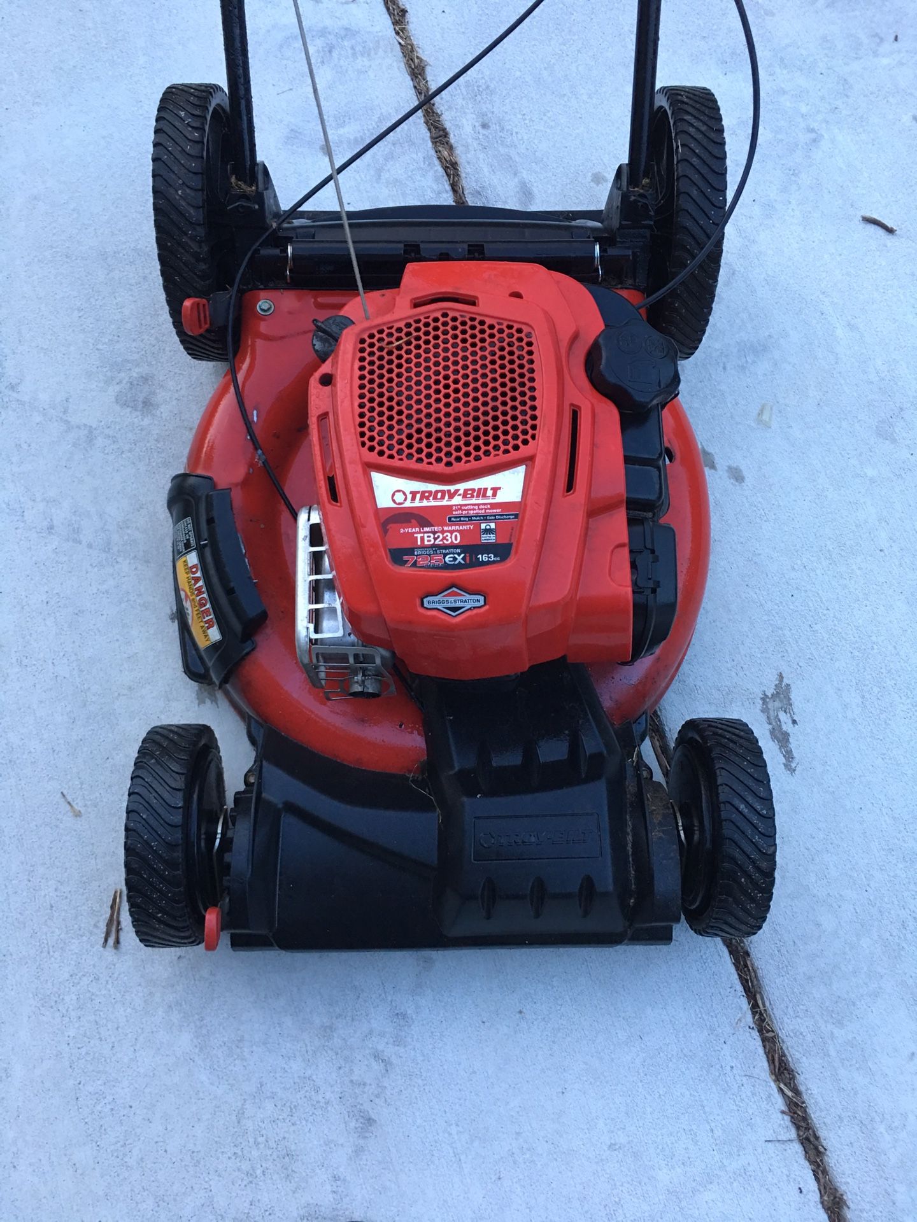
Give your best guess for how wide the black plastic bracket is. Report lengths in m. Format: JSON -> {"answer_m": 0.07}
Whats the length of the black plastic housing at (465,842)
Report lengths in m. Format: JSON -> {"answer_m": 0.37}
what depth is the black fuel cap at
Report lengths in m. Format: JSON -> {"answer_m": 1.28}
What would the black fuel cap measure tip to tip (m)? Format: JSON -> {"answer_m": 0.10}
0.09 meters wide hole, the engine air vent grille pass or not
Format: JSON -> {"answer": false}
